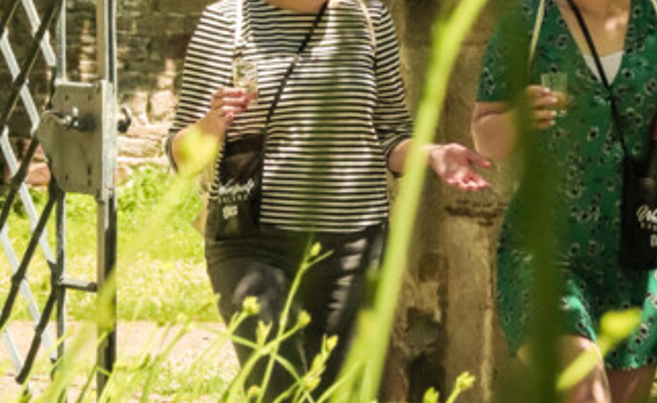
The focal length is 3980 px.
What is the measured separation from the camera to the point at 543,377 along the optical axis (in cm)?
101

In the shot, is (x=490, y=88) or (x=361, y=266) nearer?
(x=490, y=88)

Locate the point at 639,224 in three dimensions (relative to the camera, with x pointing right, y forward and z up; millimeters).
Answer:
(587, 7511, -43)

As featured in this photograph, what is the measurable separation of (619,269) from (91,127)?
1.55m

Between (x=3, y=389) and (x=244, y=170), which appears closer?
(x=244, y=170)

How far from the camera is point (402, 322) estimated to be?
30.9ft

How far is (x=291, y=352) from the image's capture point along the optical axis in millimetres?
9108

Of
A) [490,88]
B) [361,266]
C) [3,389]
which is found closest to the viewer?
[490,88]

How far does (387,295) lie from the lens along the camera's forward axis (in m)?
1.41

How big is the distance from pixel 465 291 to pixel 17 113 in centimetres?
1700

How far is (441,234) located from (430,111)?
7.88 meters

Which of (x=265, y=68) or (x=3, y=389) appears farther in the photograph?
(x=3, y=389)

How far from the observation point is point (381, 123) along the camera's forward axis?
8726mm

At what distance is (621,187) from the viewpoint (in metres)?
7.62

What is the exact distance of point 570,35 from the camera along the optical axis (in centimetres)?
750

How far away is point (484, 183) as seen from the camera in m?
7.48

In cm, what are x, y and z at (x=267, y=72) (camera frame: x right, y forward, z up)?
(-13, 835, 27)

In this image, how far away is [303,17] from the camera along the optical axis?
8534 mm

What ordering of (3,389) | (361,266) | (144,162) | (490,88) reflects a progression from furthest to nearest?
1. (144,162)
2. (3,389)
3. (361,266)
4. (490,88)

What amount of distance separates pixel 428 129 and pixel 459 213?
7.53 m

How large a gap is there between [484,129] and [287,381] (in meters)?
1.69

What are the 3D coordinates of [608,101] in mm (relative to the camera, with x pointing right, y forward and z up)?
(536, 7601, 192)

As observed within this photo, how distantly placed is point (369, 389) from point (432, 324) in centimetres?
712
